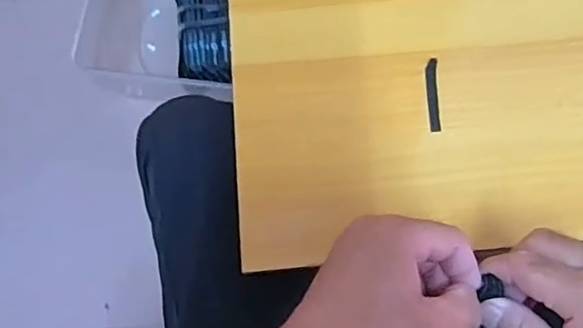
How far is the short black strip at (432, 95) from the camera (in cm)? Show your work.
Opposite edges: (430, 58), (435, 133)
Physical size ≈ 6.0 cm
Size in the image = sqrt((435 - 430)^2 + (133 - 58)^2) = 75 px
Focal length ≈ 570 px
Distance = focal length * physical size / size in the image = 570 * 6.0 / 75 = 45.6 cm
